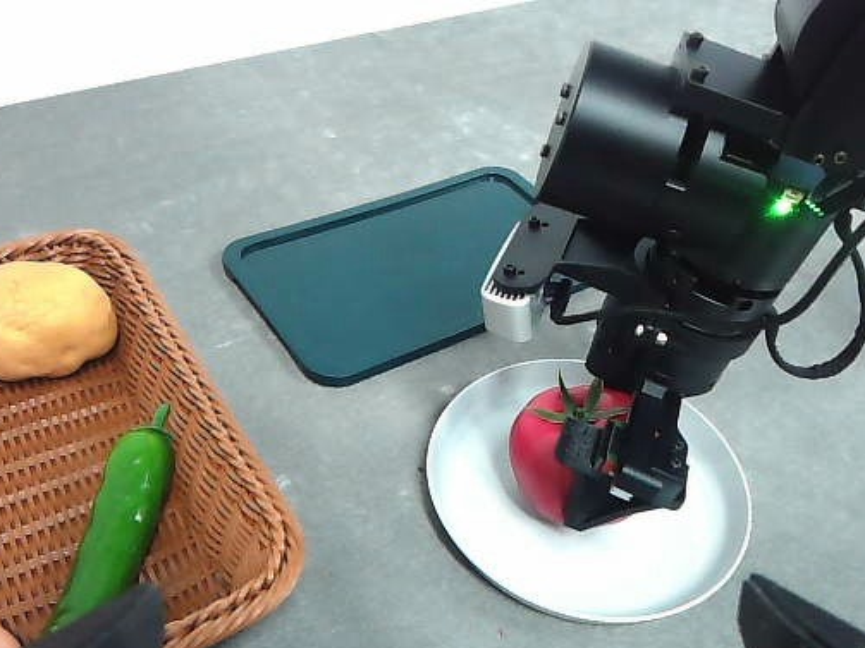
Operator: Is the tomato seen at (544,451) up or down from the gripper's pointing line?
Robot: down
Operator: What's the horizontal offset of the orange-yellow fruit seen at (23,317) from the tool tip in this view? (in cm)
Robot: 23.3 to the left
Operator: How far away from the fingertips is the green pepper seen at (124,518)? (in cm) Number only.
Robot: 30.1
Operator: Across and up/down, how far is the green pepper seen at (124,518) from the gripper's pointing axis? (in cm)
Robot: 16.0 to the left, 10.9 down
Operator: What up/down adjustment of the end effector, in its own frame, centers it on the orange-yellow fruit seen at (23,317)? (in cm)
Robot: 2.8 down
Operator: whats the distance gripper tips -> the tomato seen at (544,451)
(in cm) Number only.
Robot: 29.9
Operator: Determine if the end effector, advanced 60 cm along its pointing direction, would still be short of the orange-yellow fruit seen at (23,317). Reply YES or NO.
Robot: NO
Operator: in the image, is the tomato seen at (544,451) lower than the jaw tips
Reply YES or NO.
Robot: NO
